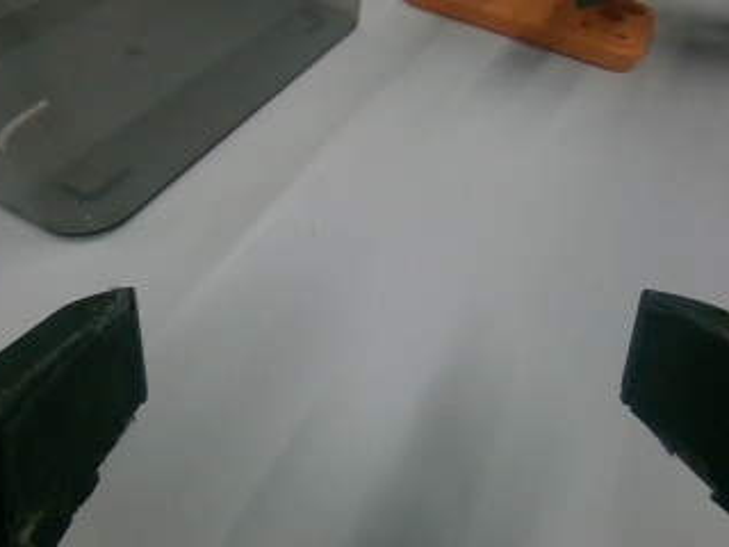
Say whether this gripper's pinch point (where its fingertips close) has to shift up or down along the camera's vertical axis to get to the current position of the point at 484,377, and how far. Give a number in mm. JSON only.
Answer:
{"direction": "down", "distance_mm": 27}

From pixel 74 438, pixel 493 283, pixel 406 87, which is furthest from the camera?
pixel 406 87

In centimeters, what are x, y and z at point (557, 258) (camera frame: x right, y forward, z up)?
(7.7, 20.2, 0.6)

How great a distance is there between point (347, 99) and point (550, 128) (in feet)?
0.343

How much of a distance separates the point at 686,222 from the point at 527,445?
0.139m

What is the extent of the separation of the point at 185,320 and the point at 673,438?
138mm

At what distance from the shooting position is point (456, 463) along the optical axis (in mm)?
147

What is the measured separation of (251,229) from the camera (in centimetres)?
19.1

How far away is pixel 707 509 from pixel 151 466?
6.31 inches

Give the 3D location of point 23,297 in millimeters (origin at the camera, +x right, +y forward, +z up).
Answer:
(-115, 161, -8)

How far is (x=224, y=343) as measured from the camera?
161 millimetres

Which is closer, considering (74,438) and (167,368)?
(74,438)

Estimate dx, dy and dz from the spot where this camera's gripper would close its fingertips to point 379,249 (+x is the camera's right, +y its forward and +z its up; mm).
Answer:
(2, 80, 17)

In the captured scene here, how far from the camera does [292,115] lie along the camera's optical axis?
239mm

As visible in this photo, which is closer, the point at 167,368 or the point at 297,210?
the point at 167,368

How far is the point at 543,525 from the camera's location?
0.457 ft

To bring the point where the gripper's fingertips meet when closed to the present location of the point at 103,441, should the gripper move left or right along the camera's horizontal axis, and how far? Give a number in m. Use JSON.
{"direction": "left", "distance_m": 0.043}

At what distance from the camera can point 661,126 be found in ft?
0.882

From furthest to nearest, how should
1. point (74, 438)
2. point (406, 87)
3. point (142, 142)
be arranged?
point (406, 87) > point (142, 142) > point (74, 438)

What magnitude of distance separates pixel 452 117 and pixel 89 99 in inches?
6.92

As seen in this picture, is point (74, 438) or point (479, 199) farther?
point (479, 199)

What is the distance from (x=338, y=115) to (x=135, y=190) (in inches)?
4.07

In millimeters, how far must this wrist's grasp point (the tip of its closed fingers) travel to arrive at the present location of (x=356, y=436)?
54

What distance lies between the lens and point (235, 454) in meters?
0.140

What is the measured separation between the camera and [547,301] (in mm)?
188

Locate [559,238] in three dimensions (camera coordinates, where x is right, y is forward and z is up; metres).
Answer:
(0.080, 0.209, 0.015)

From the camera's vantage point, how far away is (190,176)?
0.205 meters
